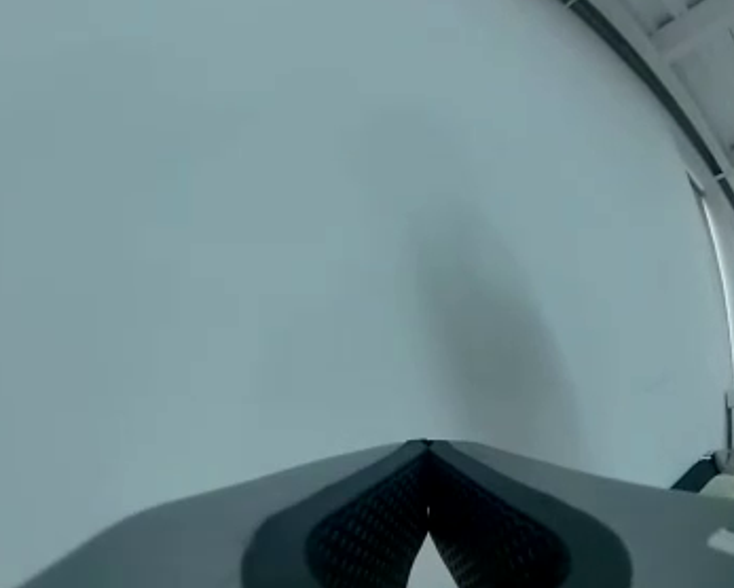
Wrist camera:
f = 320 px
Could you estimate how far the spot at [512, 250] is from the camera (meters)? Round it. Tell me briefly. The spot at [512, 250] appears at a camera distance of 0.46 m.
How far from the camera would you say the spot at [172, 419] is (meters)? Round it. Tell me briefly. The depth of the spot at [172, 419] is 0.26 m.
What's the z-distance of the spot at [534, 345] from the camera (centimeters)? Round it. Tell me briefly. The spot at [534, 345] has a depth from the camera of 44 cm.
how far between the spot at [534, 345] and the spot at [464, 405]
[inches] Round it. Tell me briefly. Measured in 3D, the distance from the spot at [534, 345] to the spot at [464, 405] is 6 in.
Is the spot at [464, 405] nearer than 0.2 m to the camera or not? No
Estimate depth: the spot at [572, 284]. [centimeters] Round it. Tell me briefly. In camera coordinates, the spot at [572, 284] has a depth of 51 cm.
